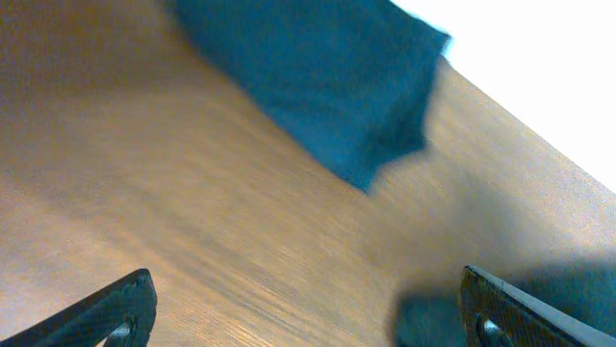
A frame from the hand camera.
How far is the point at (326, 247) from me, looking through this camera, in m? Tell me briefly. The distance from the camera to the point at (326, 247) is 0.299 m.
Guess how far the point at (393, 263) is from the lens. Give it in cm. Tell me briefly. The point at (393, 263) lies at roughly 31.7 cm from the camera.
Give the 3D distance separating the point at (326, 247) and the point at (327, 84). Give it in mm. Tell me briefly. The real-world distance between the point at (326, 247) and the point at (327, 84) is approximately 161 mm.
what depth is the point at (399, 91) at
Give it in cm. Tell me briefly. In camera coordinates, the point at (399, 91) has a depth of 33.5 cm.
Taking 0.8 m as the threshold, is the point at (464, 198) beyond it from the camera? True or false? False.
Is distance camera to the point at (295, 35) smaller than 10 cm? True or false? False.
